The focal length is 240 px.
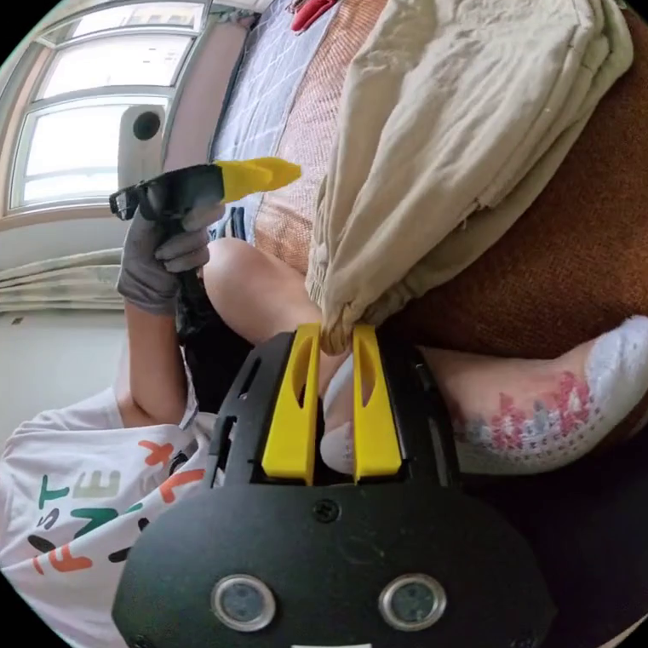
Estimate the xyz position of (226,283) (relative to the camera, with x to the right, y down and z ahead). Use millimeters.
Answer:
(-119, -49, 279)

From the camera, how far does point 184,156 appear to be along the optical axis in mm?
1330

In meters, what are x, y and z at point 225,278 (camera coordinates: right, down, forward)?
(-0.123, -0.057, 0.281)

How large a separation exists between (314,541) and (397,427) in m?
0.041

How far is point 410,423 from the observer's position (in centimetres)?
6.8

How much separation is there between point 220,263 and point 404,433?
298mm

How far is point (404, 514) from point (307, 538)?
2.2cm

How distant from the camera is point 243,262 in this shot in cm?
28.8

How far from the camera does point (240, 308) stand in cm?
27.3

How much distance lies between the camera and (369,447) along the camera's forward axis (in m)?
0.064

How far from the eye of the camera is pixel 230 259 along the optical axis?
0.955 feet

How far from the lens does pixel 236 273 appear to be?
280 millimetres

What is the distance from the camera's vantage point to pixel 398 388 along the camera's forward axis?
0.080 m

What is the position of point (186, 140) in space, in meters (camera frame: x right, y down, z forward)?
(-1.022, -1.327, 1.275)

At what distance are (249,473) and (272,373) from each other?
0.038 m

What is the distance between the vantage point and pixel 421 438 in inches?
2.51

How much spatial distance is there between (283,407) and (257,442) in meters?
0.015
